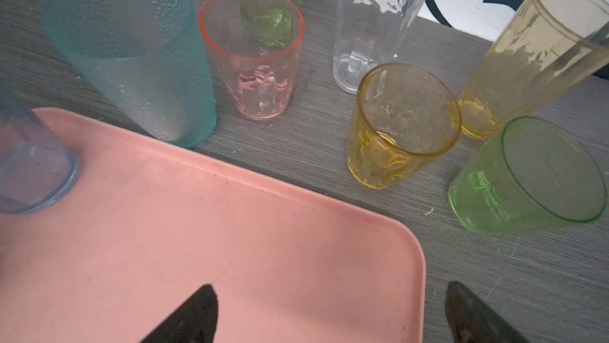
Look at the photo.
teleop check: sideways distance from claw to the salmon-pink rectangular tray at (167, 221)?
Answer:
13.6 centimetres left.
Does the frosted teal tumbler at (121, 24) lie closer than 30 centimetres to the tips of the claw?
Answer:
Yes.
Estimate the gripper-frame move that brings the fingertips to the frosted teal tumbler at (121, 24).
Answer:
15.6 centimetres left; 8.4 centimetres up; 14.6 centimetres forward.
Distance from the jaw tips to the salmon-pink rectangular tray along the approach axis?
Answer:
10.0 centimetres.
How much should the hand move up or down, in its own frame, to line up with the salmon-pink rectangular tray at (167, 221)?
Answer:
5.4 centimetres down.
